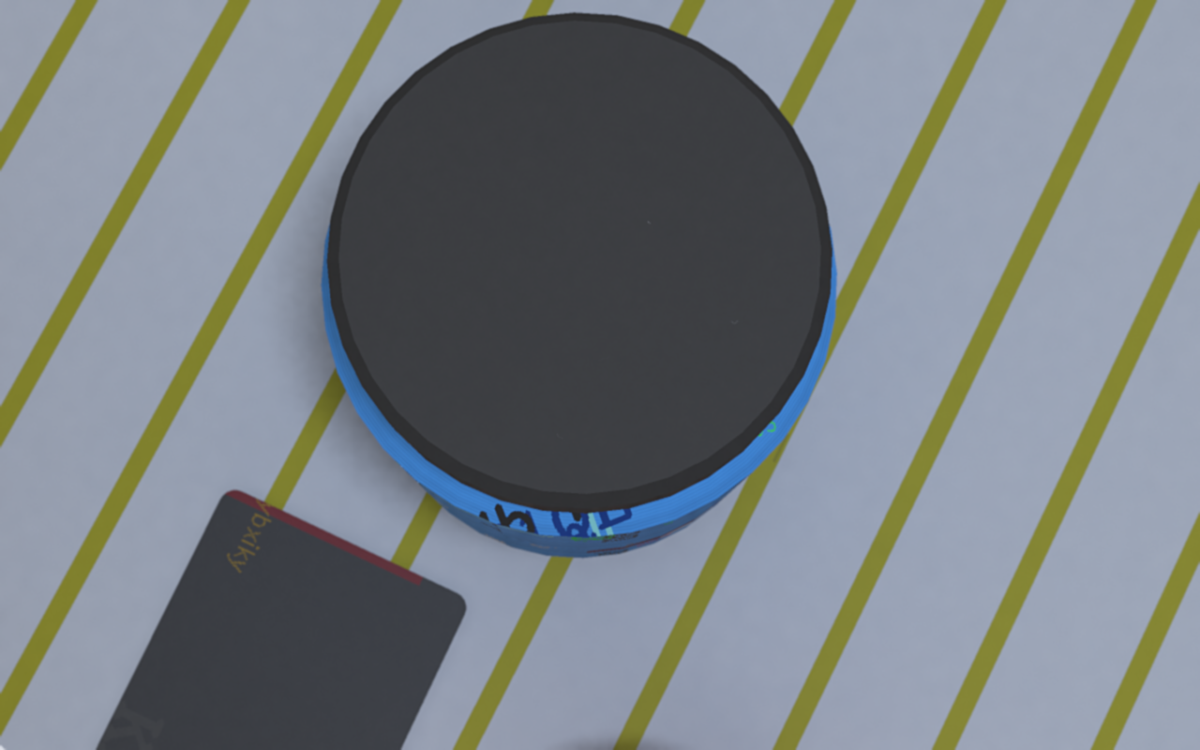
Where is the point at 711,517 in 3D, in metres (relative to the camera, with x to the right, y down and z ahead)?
(0.022, 0.029, 0.367)

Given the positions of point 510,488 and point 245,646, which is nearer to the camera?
point 510,488

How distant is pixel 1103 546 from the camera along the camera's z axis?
367 mm

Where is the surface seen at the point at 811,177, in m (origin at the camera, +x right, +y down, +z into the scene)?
(0.031, -0.029, 0.272)

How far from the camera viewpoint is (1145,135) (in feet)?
1.24

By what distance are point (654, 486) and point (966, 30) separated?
0.16m

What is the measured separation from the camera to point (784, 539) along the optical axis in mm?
366

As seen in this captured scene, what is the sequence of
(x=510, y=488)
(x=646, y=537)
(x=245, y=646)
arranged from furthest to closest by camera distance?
(x=245, y=646), (x=646, y=537), (x=510, y=488)

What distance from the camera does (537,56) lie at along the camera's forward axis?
273 mm

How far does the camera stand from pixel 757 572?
1.198ft

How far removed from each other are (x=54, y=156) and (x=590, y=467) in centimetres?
16.7

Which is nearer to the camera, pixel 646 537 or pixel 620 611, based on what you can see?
pixel 646 537

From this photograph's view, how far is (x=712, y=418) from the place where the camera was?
0.872 ft

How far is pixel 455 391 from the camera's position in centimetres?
26.6

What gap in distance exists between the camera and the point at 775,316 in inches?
10.55

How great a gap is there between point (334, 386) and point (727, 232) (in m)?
0.12

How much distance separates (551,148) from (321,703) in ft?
0.46

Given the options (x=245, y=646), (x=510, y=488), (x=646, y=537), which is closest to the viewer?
(x=510, y=488)

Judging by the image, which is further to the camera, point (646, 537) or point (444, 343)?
point (646, 537)

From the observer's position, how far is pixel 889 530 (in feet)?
1.20

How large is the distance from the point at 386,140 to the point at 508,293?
0.097 ft

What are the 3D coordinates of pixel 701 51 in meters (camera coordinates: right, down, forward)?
(0.015, -0.049, 0.274)

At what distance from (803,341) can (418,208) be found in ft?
0.20
